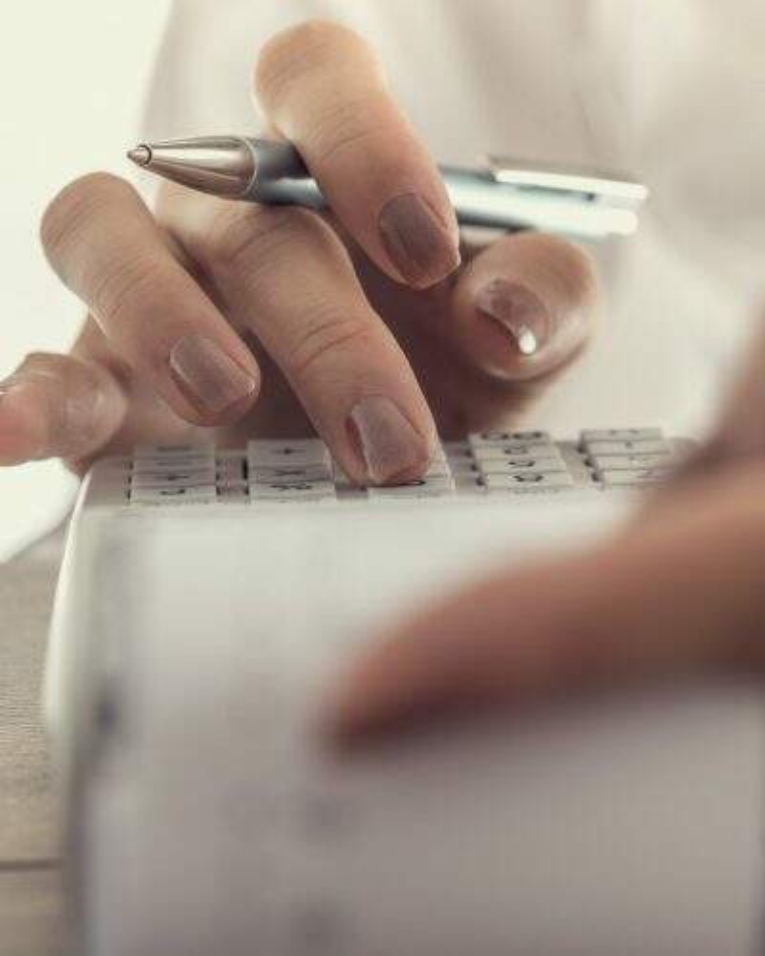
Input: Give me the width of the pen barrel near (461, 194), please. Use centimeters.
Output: approximately 1.1 centimeters
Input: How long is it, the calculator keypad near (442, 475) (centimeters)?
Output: approximately 8.8 centimeters
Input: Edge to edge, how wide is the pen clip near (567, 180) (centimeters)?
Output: approximately 0.6 centimeters
